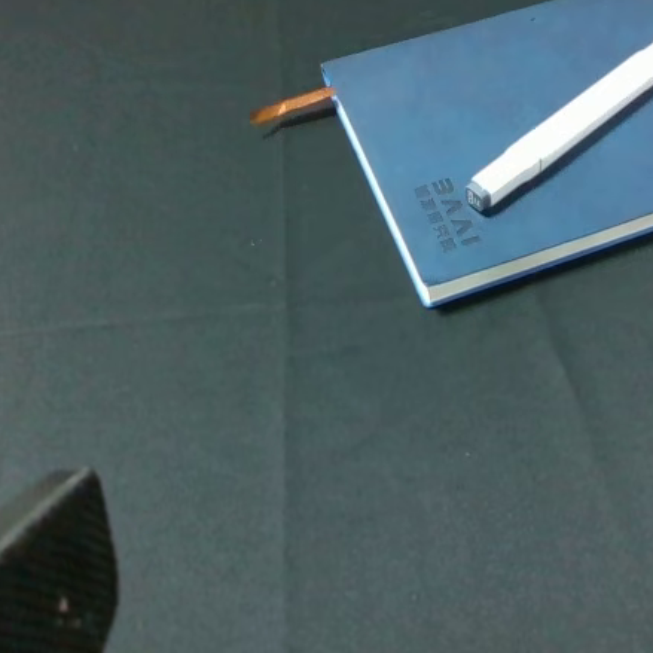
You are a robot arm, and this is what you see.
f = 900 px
Prompt: Can you tell me the distance from the gripper's fingers to the pen at x=582, y=121? Use millimeters. Just the number.
Response: 326

Prompt: Where along the depth axis is the notebook at x=455, y=104, counting from the camera? Use millimeters. Just the number.
Response: 445

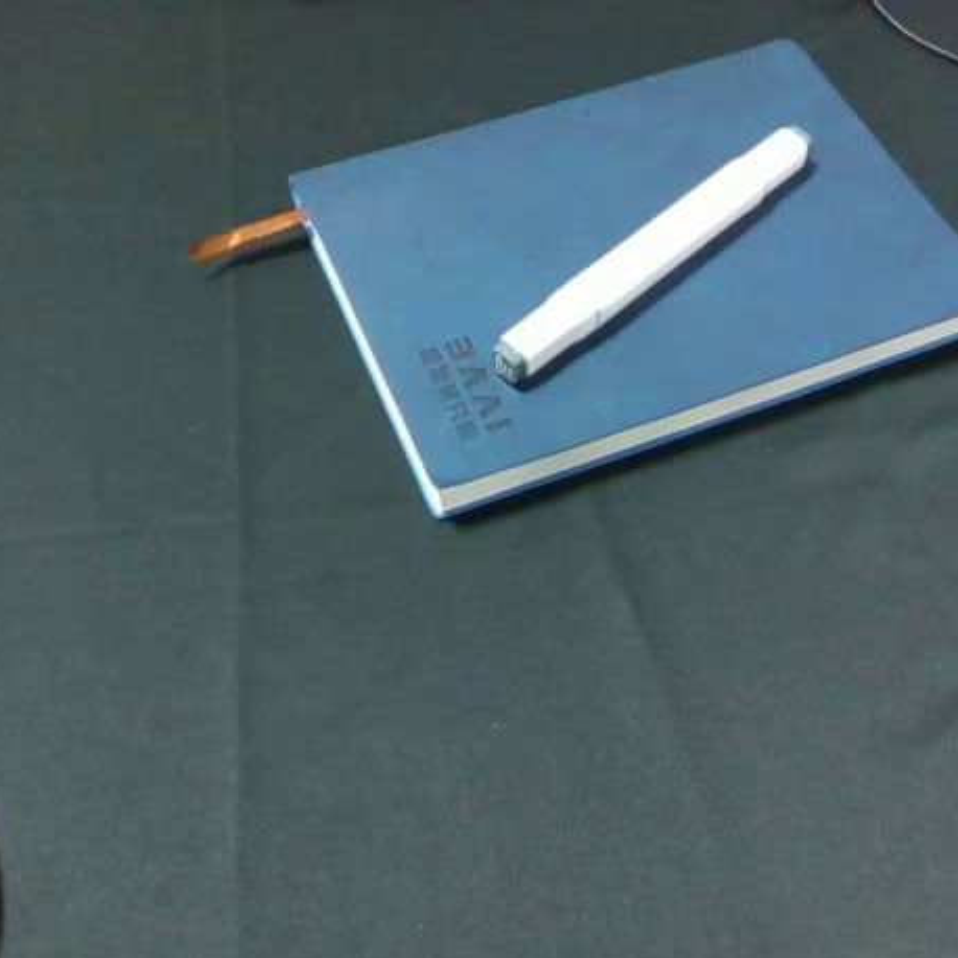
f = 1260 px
Prompt: Can you tell me the distance from the gripper's fingers to the blue notebook at x=875, y=239? Use millimeters. Just the number.
Response: 367

Prompt: Where along the depth axis is the white pen at x=651, y=254, counting from the camera? Use millimeters. Just the number.
Response: 424

